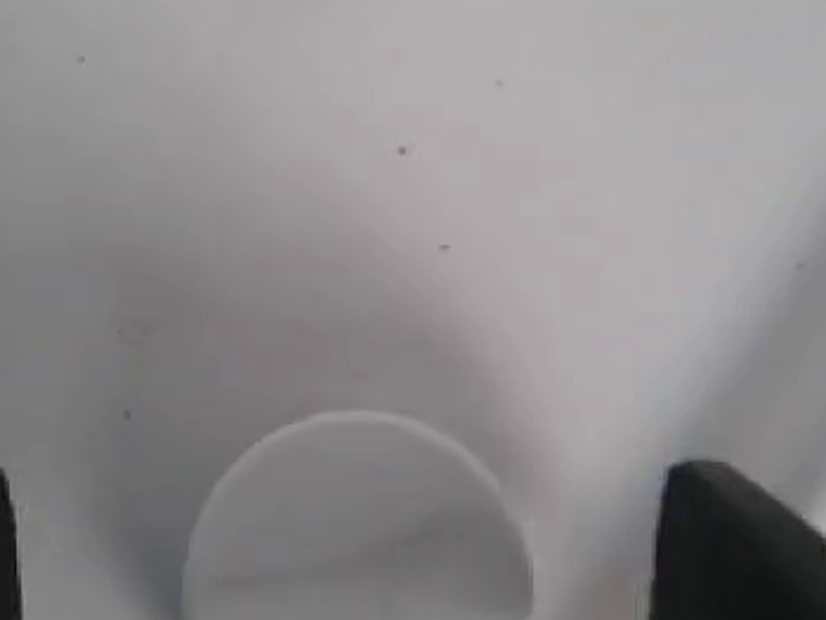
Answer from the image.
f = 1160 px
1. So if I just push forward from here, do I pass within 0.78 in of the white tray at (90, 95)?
Nope
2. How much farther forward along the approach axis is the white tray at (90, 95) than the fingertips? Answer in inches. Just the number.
2.6
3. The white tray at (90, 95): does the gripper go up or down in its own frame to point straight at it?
up
